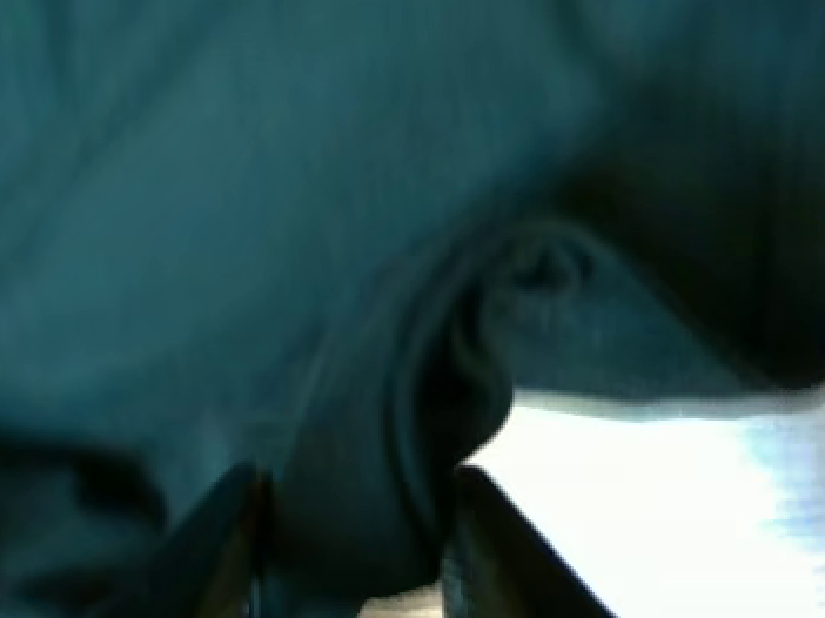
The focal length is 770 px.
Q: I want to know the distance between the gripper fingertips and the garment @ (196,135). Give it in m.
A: approximately 0.144 m
